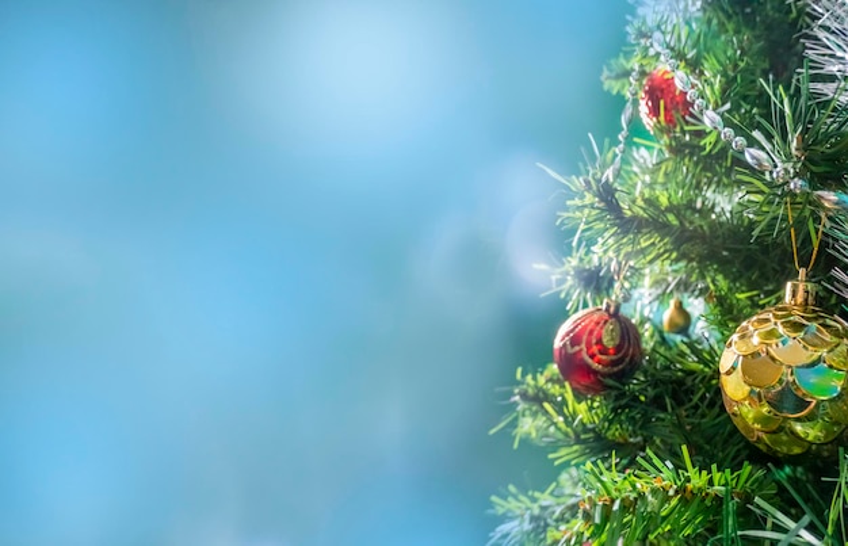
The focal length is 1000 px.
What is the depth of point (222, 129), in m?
0.90
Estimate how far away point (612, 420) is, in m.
0.69
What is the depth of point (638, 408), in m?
0.68
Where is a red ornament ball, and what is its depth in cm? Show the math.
Location: (596, 348)
Edges: (564, 378), (629, 319)
Span in pixels = sqrt((629 - 564)^2 + (378 - 319)^2) = 88 px
Physical span: about 5.9 cm
Depth = focal length * physical span / span in pixels = 1000 * 5.9 / 88 = 67.0 cm
